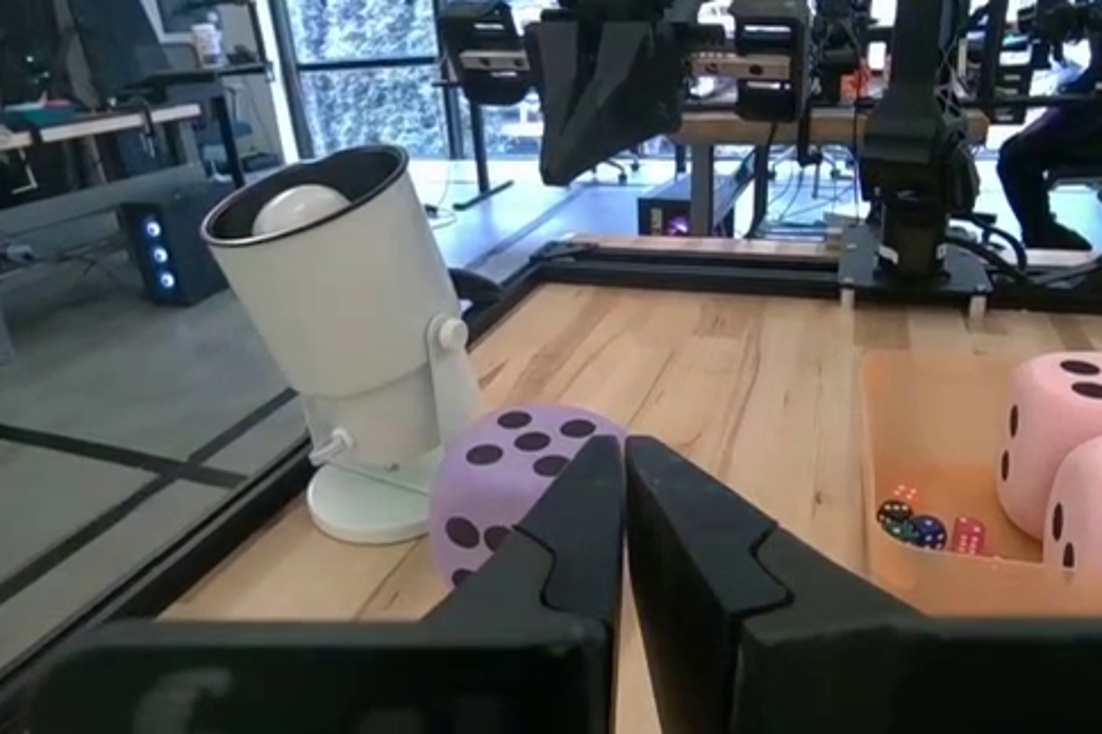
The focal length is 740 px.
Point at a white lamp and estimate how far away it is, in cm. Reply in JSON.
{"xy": [321, 242], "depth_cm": 32.9}
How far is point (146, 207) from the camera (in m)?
3.29
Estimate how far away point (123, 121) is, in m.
3.23
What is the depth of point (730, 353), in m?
0.60
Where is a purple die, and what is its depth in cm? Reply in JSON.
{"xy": [507, 457], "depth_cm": 32.9}
